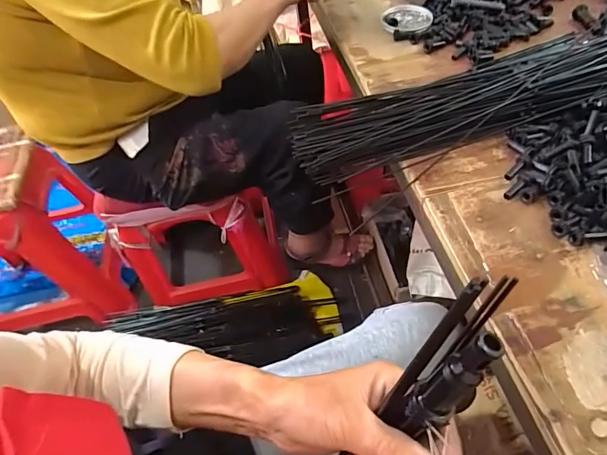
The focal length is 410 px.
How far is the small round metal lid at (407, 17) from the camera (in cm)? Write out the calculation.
Edges: (381, 19), (433, 19)
Real size ≈ 9.5 cm
Size in the image = 433 - 381 = 52 px
Distance = focal length · real size / size in the image = 410 · 9.5 / 52 = 74.9 cm
